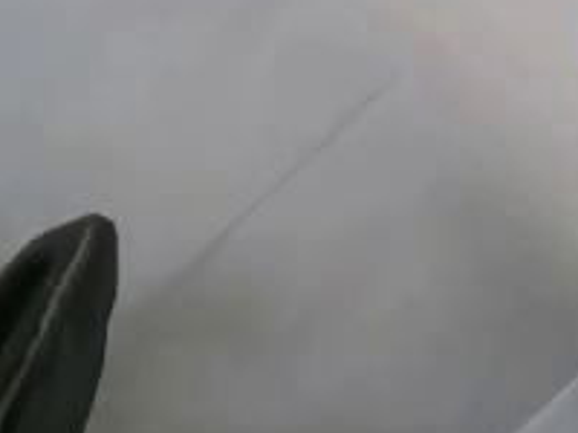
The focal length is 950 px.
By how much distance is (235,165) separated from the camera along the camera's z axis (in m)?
0.622

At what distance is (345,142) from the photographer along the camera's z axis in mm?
644

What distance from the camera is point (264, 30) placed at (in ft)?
1.899

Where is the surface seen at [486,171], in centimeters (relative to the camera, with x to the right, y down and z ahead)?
(14.9, -3.3, 69.6)

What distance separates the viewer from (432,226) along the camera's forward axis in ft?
2.322

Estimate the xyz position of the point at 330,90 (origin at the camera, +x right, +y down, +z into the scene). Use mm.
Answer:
(30, -81, 619)

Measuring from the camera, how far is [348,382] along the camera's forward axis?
75.9 centimetres

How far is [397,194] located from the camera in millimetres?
681

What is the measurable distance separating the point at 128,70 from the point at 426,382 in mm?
381

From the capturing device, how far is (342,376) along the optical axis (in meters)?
0.752

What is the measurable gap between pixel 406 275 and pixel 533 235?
112 mm

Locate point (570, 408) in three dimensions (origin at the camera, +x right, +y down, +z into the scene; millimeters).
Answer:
(256, 174, 824)

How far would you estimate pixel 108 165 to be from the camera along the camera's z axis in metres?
0.590

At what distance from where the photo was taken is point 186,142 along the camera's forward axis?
60.0cm

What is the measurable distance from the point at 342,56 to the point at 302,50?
0.087ft
